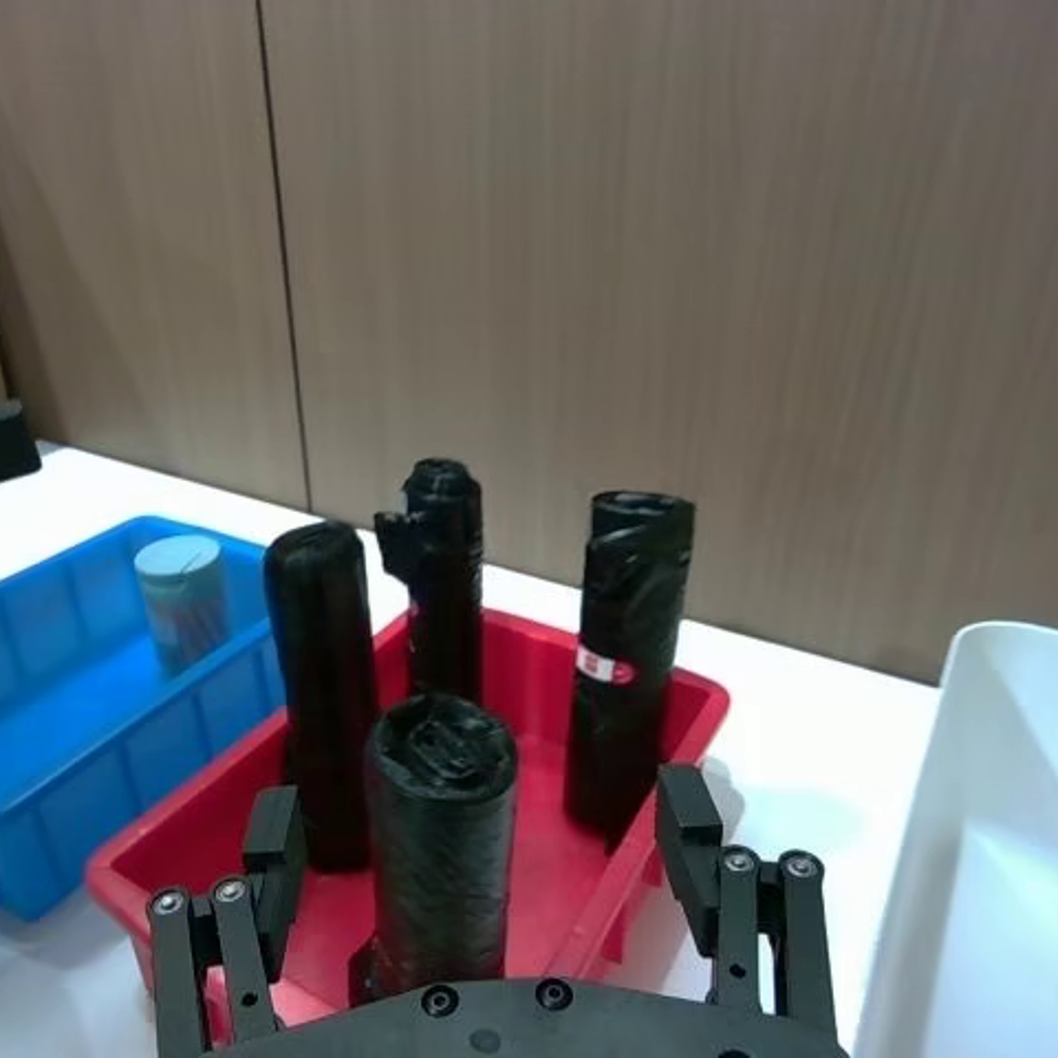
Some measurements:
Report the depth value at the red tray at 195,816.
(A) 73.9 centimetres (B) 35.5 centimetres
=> B
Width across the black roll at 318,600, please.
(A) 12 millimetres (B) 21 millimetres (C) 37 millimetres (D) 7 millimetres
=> C
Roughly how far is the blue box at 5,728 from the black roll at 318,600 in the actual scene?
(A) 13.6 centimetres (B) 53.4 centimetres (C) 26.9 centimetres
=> C
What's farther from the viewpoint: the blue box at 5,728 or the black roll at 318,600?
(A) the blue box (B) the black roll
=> A
